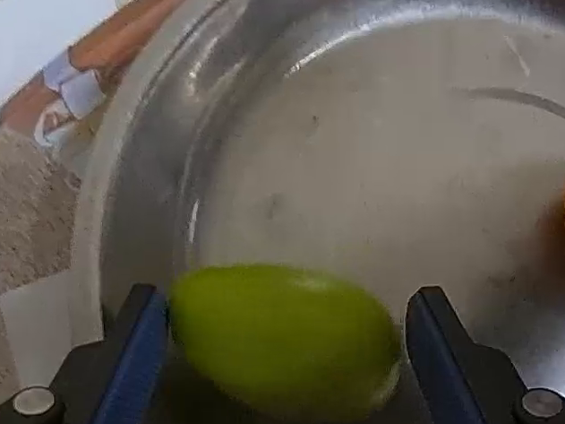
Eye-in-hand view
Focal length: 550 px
The green mango at (294, 342) — real length?

Approximately 4.7 centimetres.

Range to the big steel bowl at (383, 96)?

I'd say 17.6 centimetres.

Give me the direct distance from the green mango at (294, 342) to the big steel bowl at (383, 96).

About 9.8 centimetres, straight-line.

